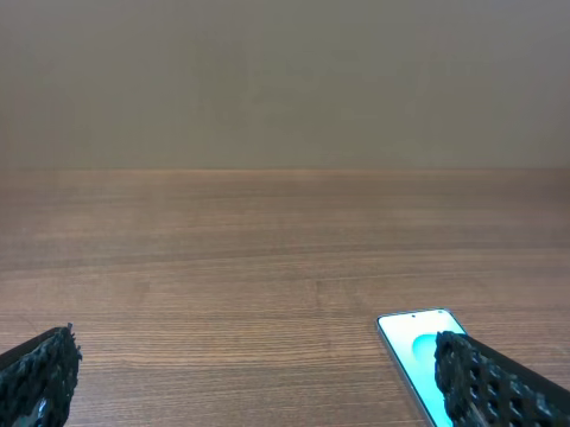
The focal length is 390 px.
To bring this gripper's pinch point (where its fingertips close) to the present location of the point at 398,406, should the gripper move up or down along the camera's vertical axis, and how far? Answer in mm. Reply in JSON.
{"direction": "down", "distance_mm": 101}

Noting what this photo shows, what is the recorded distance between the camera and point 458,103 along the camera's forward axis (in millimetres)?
606

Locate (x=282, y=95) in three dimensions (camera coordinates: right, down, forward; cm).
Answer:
(-0.5, -17.5, 57.3)

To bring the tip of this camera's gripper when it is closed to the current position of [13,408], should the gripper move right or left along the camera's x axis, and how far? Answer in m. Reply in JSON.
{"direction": "left", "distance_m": 0.046}

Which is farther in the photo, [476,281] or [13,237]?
[13,237]

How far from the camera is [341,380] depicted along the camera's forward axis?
0.29m

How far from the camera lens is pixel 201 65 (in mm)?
541

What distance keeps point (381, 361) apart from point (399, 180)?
0.36 metres

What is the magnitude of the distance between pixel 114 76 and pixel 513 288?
56.0cm

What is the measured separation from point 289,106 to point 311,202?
0.15 metres

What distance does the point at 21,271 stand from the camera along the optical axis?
37.6 cm

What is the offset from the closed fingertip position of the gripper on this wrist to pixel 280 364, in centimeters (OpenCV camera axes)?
(0.3, 8.3, 20.1)

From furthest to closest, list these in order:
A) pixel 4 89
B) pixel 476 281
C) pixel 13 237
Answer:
pixel 4 89
pixel 13 237
pixel 476 281

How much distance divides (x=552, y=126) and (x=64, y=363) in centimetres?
75.6

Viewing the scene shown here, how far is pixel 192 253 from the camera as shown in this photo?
16.52 inches

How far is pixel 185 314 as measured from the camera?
1.106 feet

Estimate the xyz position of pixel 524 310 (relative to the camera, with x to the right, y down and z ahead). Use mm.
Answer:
(221, 90, 365)

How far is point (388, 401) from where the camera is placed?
27.5 cm

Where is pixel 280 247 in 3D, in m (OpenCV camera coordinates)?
(-0.005, 0.038, 0.437)

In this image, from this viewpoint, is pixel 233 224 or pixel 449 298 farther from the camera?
pixel 233 224

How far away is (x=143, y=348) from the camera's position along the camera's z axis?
30.1 centimetres

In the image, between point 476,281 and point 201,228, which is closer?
point 476,281

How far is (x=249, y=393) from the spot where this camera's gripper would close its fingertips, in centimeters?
20.2

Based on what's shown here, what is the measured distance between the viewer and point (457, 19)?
1.794 ft

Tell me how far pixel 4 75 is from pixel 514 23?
0.72 meters

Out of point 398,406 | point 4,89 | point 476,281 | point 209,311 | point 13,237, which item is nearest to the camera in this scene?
point 398,406

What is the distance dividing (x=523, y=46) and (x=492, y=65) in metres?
0.05
